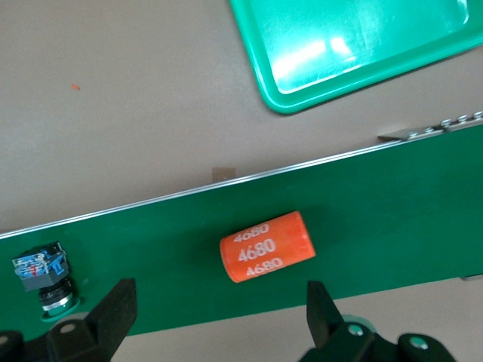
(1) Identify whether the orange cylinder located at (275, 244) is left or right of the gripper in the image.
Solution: right
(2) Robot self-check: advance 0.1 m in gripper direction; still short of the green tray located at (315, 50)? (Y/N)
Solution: Y
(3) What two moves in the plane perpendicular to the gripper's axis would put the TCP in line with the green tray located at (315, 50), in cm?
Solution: right 9.4 cm, up 18.7 cm
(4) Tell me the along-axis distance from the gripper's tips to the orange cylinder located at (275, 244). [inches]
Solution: 1.5 in
